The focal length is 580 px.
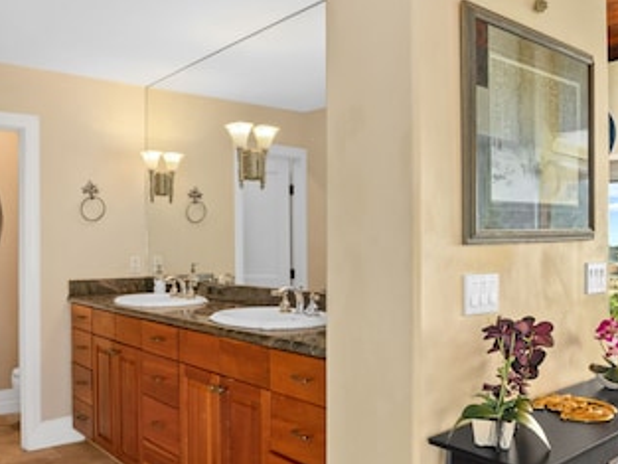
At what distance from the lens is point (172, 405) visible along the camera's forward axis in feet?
8.88

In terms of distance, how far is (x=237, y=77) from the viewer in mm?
3390

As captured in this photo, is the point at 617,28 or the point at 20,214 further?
the point at 617,28

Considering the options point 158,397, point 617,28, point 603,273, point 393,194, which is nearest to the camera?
point 393,194

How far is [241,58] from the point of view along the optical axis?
10.9 feet

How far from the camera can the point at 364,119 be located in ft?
5.26

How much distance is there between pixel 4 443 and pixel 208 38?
290 centimetres

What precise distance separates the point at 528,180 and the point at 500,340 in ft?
1.94

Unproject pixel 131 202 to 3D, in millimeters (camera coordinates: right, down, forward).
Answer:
(-1267, -205, 4158)

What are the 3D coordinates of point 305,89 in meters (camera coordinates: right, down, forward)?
(-0.02, -0.70, 2.89)

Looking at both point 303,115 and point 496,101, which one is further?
point 303,115

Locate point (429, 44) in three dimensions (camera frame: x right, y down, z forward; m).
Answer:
(0.31, -0.48, 1.51)

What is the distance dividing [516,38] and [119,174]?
3.05 m

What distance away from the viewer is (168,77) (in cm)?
392

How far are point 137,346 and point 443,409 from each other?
77.4 inches

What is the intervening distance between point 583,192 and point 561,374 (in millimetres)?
648

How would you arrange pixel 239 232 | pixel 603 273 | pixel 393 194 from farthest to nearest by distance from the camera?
pixel 239 232 → pixel 603 273 → pixel 393 194

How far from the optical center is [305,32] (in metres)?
2.96

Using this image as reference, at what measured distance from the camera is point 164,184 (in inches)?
158

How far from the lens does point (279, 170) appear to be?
296 centimetres

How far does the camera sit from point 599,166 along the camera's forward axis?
2175 mm

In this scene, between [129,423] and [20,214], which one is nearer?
[129,423]

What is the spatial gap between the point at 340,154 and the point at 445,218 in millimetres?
360
